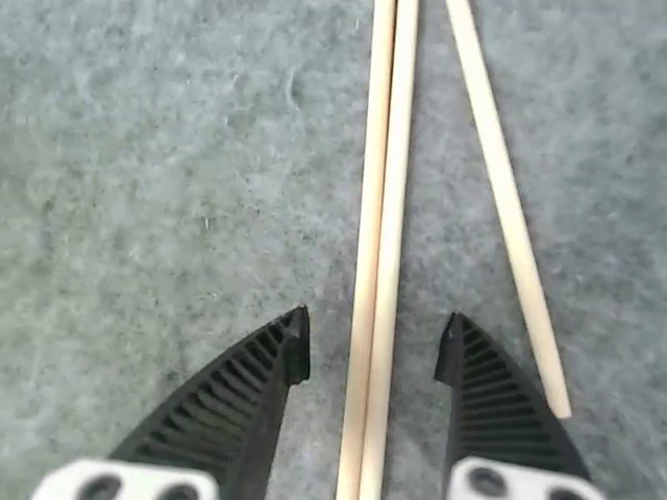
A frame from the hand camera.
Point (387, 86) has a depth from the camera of 136mm.
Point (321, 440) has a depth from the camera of 133mm.
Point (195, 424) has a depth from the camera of 89mm.
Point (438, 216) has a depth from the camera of 131mm.
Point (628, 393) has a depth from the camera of 115mm.
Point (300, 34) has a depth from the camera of 148mm.
